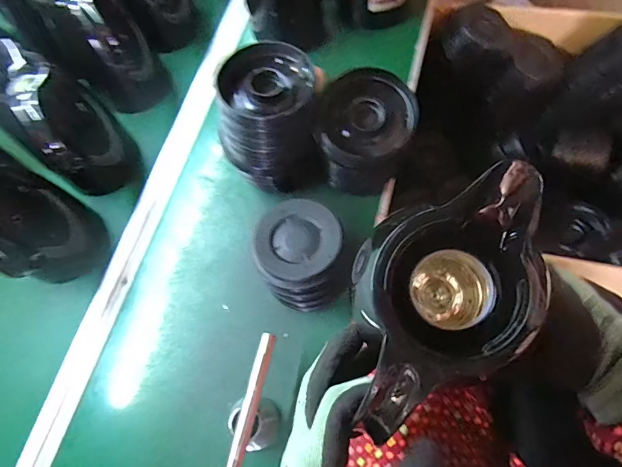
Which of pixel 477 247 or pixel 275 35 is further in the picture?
pixel 275 35

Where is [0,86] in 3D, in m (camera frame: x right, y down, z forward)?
(-0.393, -0.186, 0.520)

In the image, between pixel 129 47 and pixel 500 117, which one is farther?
pixel 500 117

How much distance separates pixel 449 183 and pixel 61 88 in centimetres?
74.3

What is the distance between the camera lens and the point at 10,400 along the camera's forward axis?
873 millimetres

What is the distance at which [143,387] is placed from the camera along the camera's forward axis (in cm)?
54.8

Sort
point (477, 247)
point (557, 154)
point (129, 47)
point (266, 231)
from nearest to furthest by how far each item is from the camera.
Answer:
point (477, 247), point (266, 231), point (129, 47), point (557, 154)

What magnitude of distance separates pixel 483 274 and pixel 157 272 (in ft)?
1.671

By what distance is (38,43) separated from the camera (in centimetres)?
67.7

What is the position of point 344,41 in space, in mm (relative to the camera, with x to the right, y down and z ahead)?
(59, -342, 731)

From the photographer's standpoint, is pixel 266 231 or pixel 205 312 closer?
pixel 266 231

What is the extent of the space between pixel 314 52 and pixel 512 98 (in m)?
0.409

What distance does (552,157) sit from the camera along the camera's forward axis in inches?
30.76

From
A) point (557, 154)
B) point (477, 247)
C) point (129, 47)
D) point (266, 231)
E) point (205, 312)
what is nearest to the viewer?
point (477, 247)

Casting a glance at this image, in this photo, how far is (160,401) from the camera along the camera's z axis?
0.541 m

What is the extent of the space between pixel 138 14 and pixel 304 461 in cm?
73.2

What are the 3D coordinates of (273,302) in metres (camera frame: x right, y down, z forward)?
(-0.051, 0.094, 0.558)

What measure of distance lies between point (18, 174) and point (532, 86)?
0.867m

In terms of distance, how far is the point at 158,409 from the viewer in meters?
0.538

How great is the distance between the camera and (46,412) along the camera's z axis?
540 millimetres

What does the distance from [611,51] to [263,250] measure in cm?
68.6

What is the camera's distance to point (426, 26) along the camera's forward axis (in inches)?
28.82

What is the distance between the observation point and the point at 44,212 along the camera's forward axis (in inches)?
21.91
